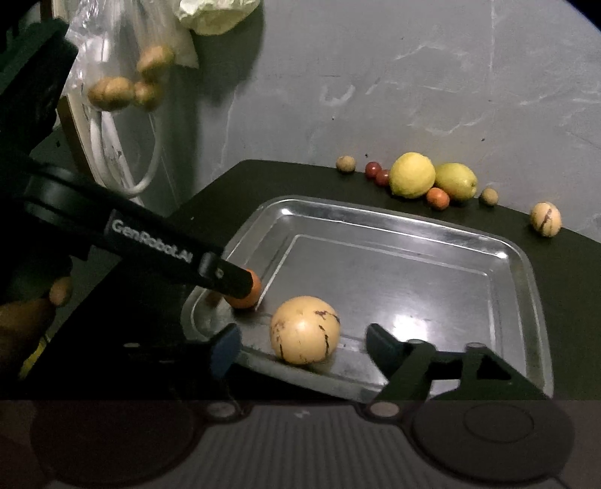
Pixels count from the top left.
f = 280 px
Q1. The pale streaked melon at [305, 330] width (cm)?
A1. approx. 4.6 cm

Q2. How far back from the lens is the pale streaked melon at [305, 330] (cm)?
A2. approx. 16.9 cm

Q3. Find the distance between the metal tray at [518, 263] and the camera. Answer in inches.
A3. approx. 9.1 in

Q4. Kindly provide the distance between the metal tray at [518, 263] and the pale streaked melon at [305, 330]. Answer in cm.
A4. approx. 23.7 cm

